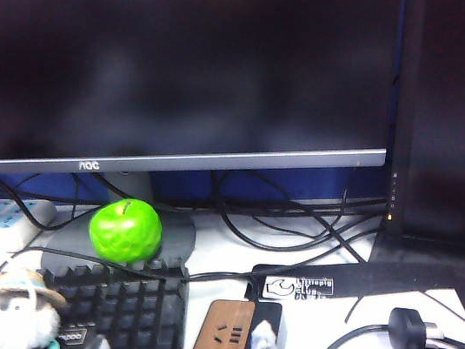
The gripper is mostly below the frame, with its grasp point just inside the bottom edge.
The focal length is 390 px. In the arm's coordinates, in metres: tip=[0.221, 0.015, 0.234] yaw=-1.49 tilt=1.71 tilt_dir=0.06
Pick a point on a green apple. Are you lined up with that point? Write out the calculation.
Green apple: pixel (125, 229)
Where the gripper would land if lowered straight down: below the image
Gap right in the image ≈ -0.110 m
Gap up in the image ≈ 0.302 m
Image right, in the arm's axes = (cos(yaw), sin(yaw)) = (cos(-1.49), sin(-1.49)) = (0.081, -0.997)
Image up, in the arm's axes = (-sin(yaw), cos(yaw)) = (0.997, 0.081)
Move = gap right * image right + gap up * image up = -0.110 * (0.081, -0.997) + 0.302 * (0.997, 0.081) = (0.292, 0.134) m
Goal = tip + move = (0.221, 0.015) + (0.292, 0.134) = (0.513, 0.149) m
Length of the move = sqrt(0.292^2 + 0.134^2) = 0.321 m
Lined up (within 0.02 m)? 0.321 >= 0.02, so no
